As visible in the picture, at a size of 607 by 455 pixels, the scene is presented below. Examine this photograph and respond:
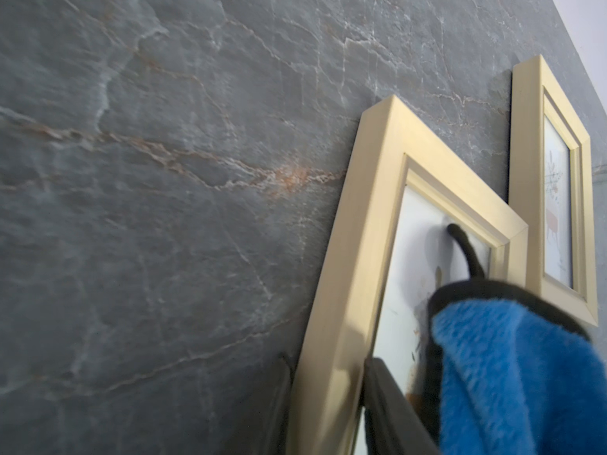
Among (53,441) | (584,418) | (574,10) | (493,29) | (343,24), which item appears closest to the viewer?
(53,441)

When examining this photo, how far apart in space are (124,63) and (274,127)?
0.163 ft

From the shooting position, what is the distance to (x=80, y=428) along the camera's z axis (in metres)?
0.07

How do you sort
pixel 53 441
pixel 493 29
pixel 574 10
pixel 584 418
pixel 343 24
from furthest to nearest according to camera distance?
pixel 574 10, pixel 493 29, pixel 343 24, pixel 584 418, pixel 53 441

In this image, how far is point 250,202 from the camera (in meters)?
0.10

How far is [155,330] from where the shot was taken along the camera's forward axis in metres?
0.08

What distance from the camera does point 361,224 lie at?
0.10 metres

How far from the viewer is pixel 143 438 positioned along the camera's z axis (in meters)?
0.08

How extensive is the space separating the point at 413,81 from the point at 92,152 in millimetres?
158

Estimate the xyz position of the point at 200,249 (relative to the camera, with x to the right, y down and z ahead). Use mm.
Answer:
(-33, 7, 88)

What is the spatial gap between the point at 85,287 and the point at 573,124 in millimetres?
390

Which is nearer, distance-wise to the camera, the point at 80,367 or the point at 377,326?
the point at 80,367

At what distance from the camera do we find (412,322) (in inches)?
4.55

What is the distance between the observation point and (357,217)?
0.323ft

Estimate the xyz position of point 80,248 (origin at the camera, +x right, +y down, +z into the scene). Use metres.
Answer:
(-0.060, 0.005, 0.074)

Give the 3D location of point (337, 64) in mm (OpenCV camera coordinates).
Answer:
(16, -72, 123)

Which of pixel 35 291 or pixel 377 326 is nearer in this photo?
pixel 35 291

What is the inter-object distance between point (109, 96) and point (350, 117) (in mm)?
93

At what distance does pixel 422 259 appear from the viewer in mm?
123

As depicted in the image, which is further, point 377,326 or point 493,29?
point 493,29

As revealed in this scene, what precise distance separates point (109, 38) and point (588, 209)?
0.39 m

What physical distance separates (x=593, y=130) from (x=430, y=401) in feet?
1.67

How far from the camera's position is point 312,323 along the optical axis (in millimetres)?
96
